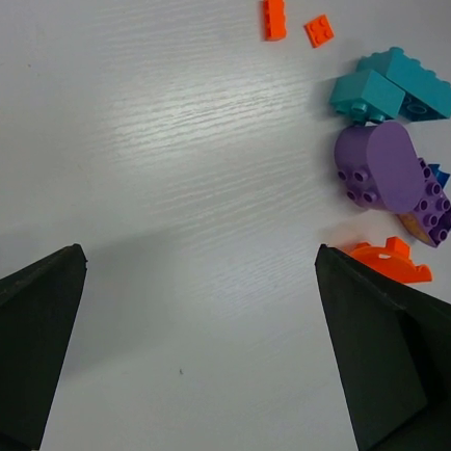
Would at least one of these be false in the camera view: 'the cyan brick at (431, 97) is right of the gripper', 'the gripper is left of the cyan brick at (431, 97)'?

no

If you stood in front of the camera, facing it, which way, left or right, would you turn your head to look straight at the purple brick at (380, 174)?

left

